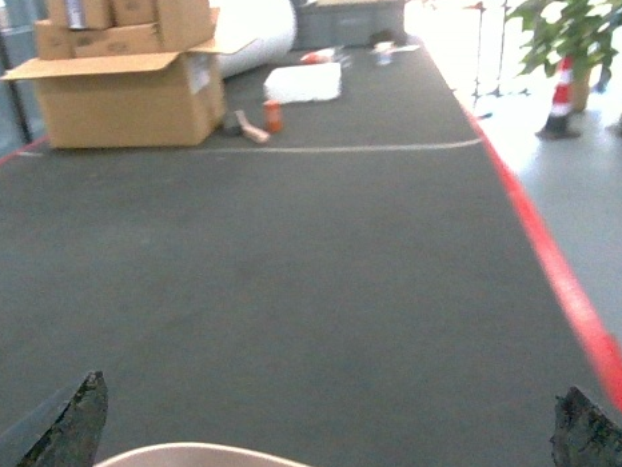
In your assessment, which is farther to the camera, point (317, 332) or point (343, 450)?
point (317, 332)

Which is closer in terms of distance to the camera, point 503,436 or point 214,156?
point 503,436

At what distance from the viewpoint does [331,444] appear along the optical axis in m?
0.536

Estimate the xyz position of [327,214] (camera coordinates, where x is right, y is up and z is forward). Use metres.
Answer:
(0.030, 0.037, 1.037)

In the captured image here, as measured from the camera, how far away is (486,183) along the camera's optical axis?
1.131 m

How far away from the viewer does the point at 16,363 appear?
0.673 metres

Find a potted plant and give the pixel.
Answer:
[582,3]

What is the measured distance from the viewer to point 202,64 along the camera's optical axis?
1.540 m

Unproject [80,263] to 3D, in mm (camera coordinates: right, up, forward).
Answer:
(-404, -53, 913)

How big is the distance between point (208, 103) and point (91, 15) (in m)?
0.395

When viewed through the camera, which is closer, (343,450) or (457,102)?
(343,450)

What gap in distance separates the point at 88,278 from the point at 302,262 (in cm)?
35.6

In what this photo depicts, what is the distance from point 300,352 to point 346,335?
0.066 m

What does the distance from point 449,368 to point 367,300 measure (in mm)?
170

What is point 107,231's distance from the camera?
102.4 cm

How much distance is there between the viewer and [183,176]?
128.5cm

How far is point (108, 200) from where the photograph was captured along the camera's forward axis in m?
1.175

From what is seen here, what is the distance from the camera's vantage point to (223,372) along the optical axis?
2.106 feet
